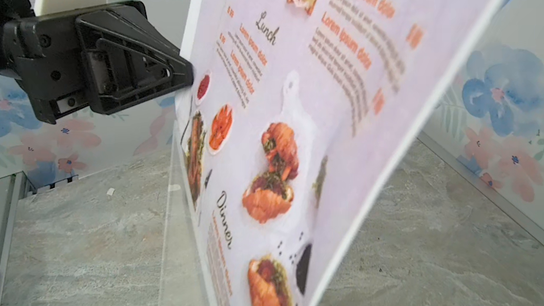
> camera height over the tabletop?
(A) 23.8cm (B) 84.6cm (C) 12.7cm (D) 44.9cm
D
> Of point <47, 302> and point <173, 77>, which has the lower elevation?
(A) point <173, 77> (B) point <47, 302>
B
